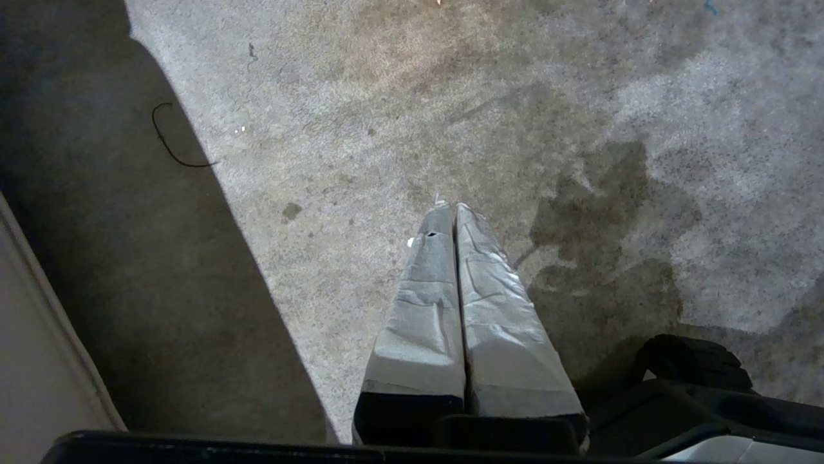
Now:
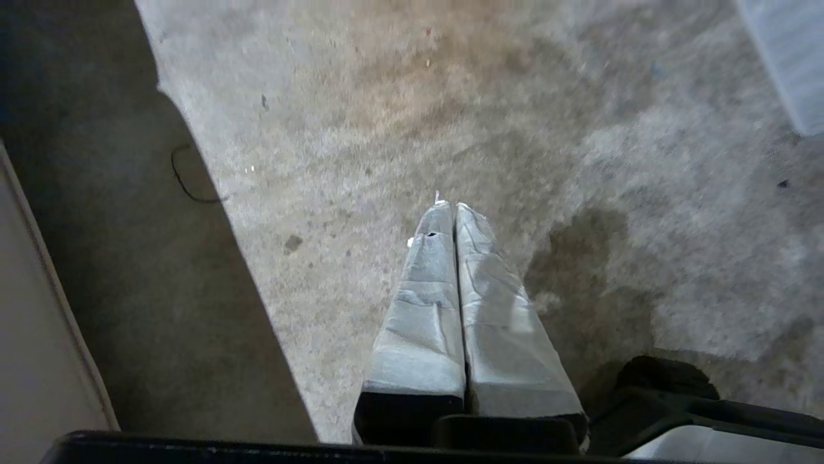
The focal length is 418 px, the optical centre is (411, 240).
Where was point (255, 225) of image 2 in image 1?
[249, 192]
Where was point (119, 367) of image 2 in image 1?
[118, 338]
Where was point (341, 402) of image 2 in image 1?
[347, 375]
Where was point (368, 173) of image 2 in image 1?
[371, 133]
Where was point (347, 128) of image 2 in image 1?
[347, 81]
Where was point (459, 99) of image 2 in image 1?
[475, 46]
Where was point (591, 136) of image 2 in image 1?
[627, 89]
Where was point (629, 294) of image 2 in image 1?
[657, 267]
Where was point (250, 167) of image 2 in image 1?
[240, 127]
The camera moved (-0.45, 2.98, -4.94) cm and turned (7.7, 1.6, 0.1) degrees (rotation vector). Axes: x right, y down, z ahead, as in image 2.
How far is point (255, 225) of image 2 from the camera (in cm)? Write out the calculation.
Match in image 1: (249, 192)
Lens distortion: small
Without the rotation = (249, 192) rotated by (-7.7, -1.6, -0.1) degrees = (236, 248)
Shift in y = 248 - 225 = 23 px
Pixels from centre = 248 - 240 = 8 px
Depth = (focal length * move down - pixels from centre * move ahead) / shift = (418 * 2.98 - 8 * (-4.94)) / 23 = (1245.64 - (-39.52)) / 23 = 1285.16 / 23 = 55.9 cm
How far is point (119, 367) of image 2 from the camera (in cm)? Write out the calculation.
Match in image 1: (118, 338)
Lens distortion: small
Without the rotation = (118, 338) rotated by (-7.7, -1.6, -0.1) degrees = (87, 403)
Shift in y = 403 - 367 = 36 px
Pixels from centre = 403 - 240 = 163 px
Depth = (focal length * move down - pixels from centre * move ahead) / shift = (418 * 2.98 - 163 * (-4.94)) / 36 = (1245.64 - (-805.22)) / 36 = 2050.86 / 36 = 57.0 cm
